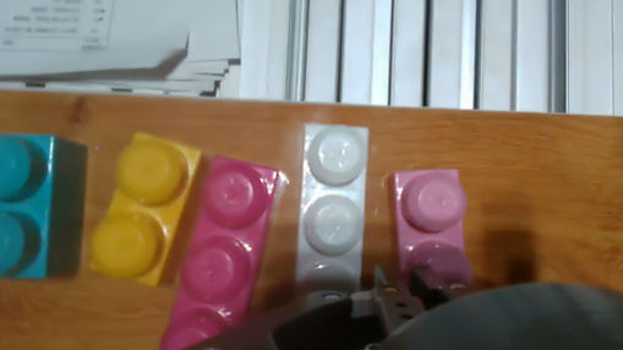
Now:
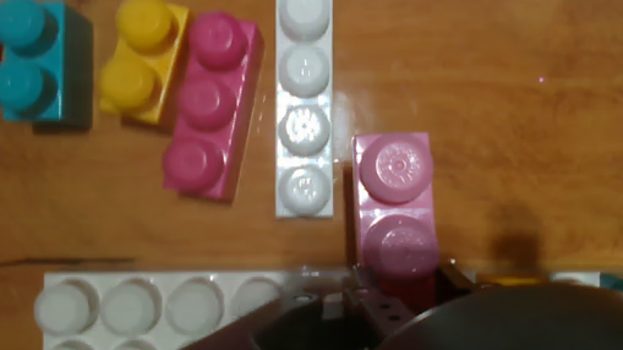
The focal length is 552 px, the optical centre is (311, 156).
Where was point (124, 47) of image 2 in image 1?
[122, 198]
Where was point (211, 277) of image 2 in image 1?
out of view
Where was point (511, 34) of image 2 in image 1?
[561, 176]
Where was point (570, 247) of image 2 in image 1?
out of view
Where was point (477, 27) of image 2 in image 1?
[524, 167]
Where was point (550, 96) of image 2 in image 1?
[605, 249]
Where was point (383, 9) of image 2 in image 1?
[418, 142]
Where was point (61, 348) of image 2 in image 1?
out of view
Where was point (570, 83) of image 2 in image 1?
out of view
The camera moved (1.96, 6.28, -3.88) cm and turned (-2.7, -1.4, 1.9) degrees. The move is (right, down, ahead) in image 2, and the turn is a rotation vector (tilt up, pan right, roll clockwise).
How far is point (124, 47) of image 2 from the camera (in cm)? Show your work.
Match in image 1: (122, 198)
Lens distortion: small
Corrected for the turn = (122, 198) rotated by (2.7, 1.4, -1.9) degrees = (138, 178)
Parallax in y = 178 - 47 = 131 px
Pixels from centre = 178 - 156 = 22 px
Depth = (focal length * move down - pixels from centre * move ahead) / parallax = (552 * 6.28 - 22 * (-3.88)) / 131 = (3466.56 - (-85.36)) / 131 = 3551.92 / 131 = 27.1 cm
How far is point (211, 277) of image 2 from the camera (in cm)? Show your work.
Match in image 1: out of view, so can't triangulate
Depth by eye ≈ 28.3 cm
